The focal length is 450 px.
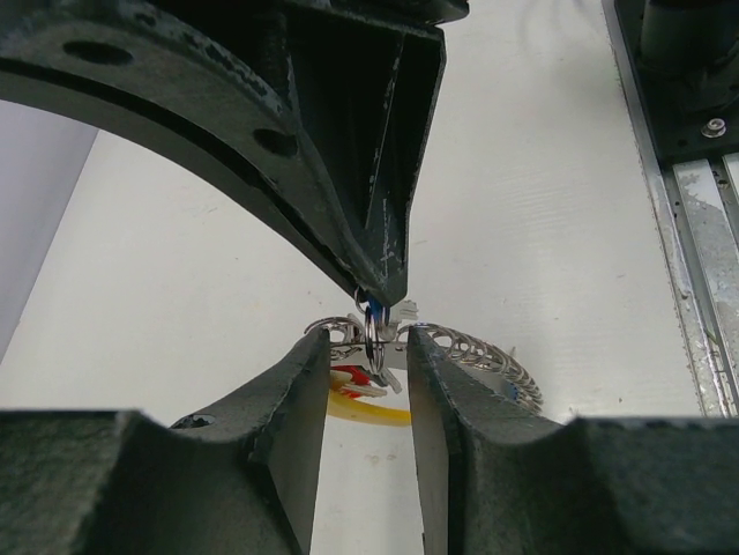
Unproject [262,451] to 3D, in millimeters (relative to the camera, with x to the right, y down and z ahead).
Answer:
(-14, 23, 61)

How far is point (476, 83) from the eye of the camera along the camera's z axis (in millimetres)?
428

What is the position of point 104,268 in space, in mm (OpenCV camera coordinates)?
(-320, -16, 540)

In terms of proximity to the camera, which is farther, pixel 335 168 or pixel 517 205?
pixel 517 205

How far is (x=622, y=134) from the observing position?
347 mm

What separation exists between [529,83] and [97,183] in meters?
0.58

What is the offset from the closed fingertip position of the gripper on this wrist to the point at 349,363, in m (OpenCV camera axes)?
(-0.008, 0.013, 0.023)

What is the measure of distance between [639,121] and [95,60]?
387 mm

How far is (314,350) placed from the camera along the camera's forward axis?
118 millimetres

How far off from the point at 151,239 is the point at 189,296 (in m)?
0.12

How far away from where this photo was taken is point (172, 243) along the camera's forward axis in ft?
1.67

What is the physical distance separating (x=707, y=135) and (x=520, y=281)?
0.16 meters

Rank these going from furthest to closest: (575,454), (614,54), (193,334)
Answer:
1. (193,334)
2. (614,54)
3. (575,454)

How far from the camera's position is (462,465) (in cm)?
6.0

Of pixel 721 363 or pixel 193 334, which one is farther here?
pixel 193 334

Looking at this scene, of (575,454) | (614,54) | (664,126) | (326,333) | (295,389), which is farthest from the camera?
(614,54)

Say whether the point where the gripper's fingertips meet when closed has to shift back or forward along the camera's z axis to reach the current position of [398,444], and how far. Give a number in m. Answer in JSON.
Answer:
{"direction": "forward", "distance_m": 0.167}

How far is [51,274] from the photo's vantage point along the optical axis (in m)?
0.58

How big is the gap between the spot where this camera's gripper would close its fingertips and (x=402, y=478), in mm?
195

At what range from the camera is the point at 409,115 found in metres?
0.13

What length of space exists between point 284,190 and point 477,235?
280 millimetres

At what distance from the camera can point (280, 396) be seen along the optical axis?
8.8 cm

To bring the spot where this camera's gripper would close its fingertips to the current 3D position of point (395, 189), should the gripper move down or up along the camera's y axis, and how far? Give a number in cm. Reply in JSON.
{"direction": "up", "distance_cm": 4.6}

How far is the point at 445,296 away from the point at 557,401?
109mm

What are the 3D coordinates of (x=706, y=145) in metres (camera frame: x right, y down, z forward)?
(0.235, -0.095, 0.312)

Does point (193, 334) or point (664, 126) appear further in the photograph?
point (193, 334)

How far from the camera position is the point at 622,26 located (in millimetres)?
381
